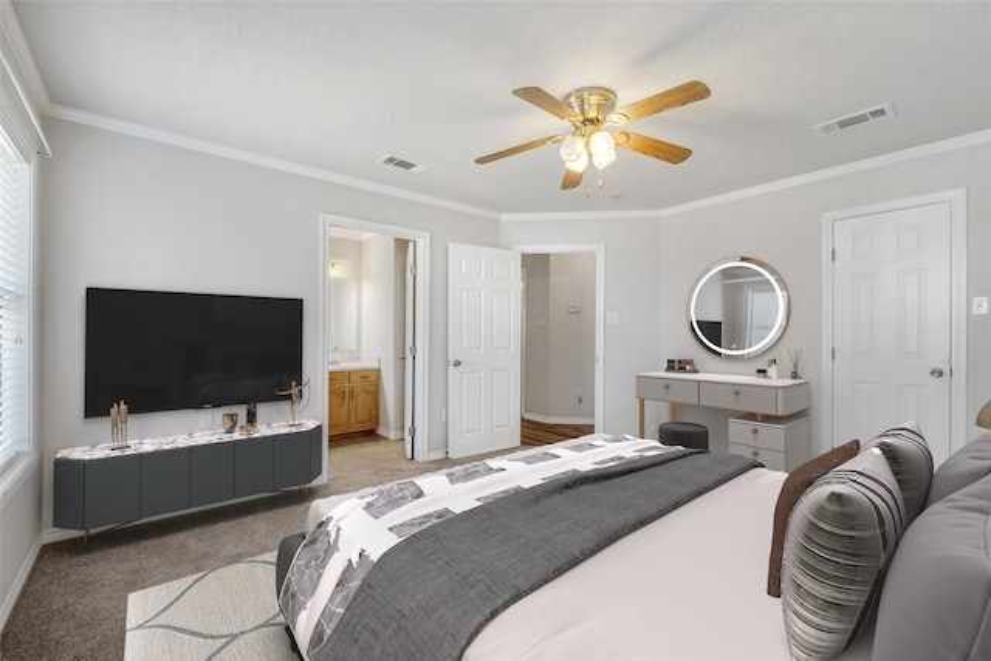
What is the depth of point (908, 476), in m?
1.16
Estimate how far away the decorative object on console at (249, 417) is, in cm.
321.9
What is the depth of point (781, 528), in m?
1.09
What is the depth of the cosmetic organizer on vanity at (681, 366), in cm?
444.5
